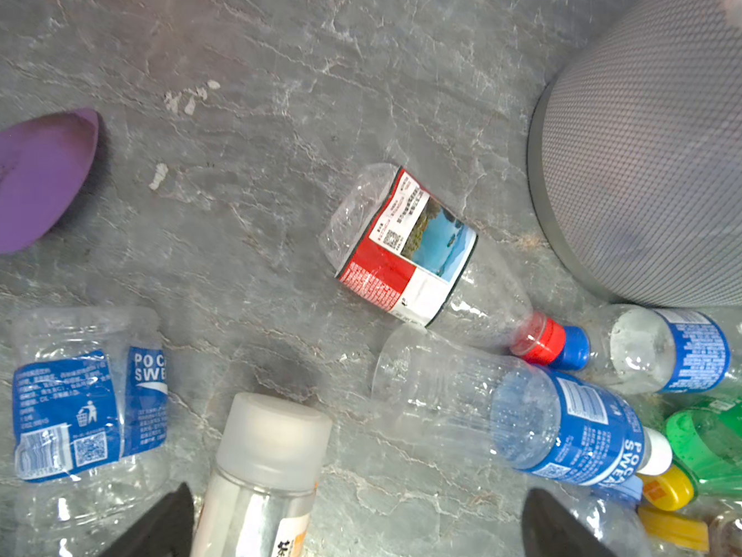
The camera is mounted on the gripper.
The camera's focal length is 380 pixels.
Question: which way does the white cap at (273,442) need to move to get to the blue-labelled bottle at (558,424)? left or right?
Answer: Right

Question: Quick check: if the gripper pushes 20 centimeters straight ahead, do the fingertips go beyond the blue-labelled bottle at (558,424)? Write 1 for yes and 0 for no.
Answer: 1

